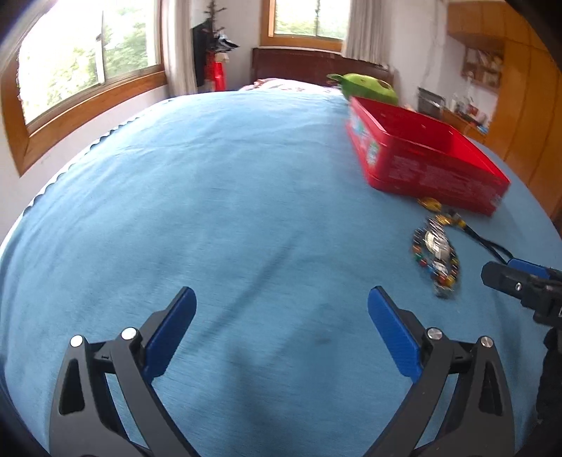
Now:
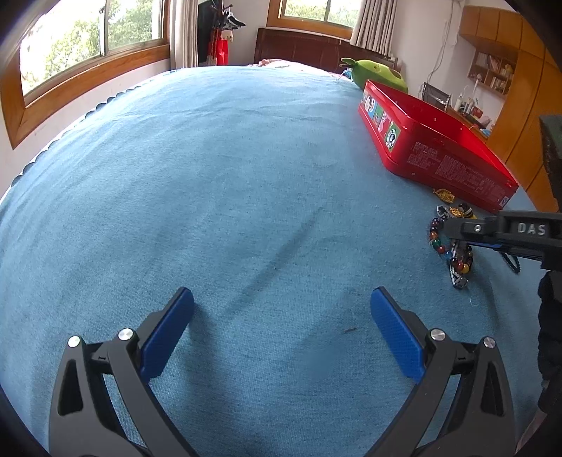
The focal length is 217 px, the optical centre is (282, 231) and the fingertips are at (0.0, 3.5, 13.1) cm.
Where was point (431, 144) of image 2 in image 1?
[411, 156]
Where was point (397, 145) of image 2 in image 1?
[377, 161]
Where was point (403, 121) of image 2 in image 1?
[382, 138]
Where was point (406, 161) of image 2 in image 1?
[388, 176]
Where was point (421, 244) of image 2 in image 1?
[402, 257]
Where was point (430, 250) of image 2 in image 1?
[411, 262]
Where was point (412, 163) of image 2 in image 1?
[394, 177]
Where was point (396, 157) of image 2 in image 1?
[377, 173]
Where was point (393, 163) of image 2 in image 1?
[375, 179]
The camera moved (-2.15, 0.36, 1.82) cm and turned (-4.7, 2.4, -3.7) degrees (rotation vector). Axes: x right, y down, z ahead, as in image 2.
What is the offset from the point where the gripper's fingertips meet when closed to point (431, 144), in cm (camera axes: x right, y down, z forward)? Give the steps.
Same point in image 1: (411, 156)
Lens distortion: too large to triangulate
Estimated depth ≈ 17.5 cm
Right of the camera ≈ 15.7 cm
Down from the camera ≈ -9.2 cm
Offset = (right, down, depth) − fingertips = (15.7, -9.2, 17.5) − (0.0, 3.5, 13.1) = (15.7, -12.7, 4.4) cm
Between the fingers? no
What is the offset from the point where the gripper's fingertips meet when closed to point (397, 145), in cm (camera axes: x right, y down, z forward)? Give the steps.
Same point in image 1: (377, 161)
Lens distortion: too large to triangulate
Estimated depth ≈ 19.8 cm
Right of the camera ≈ 12.6 cm
Down from the camera ≈ -9.3 cm
Offset = (right, down, depth) − fingertips = (12.6, -9.3, 19.8) − (0.0, 3.5, 13.1) = (12.6, -12.8, 6.7) cm
Between the fingers? no
